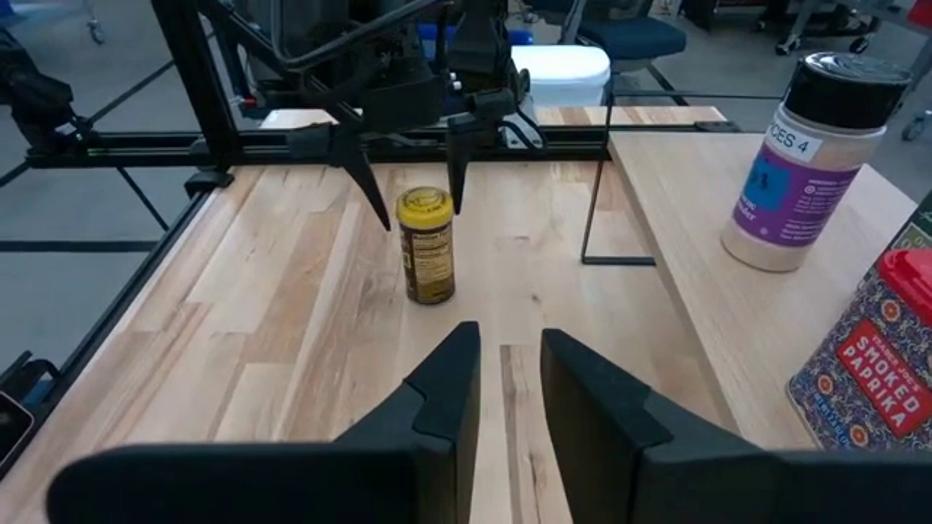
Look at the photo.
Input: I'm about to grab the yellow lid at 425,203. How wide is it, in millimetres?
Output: About 46mm.
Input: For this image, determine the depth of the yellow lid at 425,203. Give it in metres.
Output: About 0.396m.
